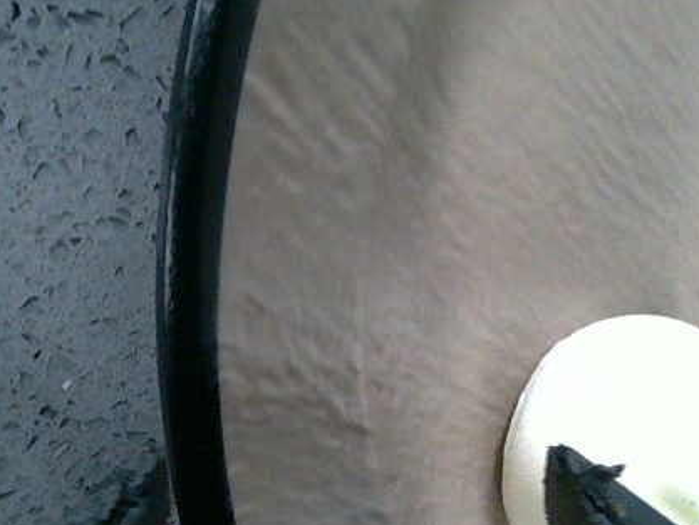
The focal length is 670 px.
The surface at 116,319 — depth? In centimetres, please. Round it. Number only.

10

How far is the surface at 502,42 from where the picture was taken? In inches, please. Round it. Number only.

4

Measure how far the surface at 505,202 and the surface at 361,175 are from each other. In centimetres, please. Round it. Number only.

5

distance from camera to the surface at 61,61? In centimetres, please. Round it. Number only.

9

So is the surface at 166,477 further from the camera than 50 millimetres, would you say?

yes

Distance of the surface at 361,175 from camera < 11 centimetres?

yes

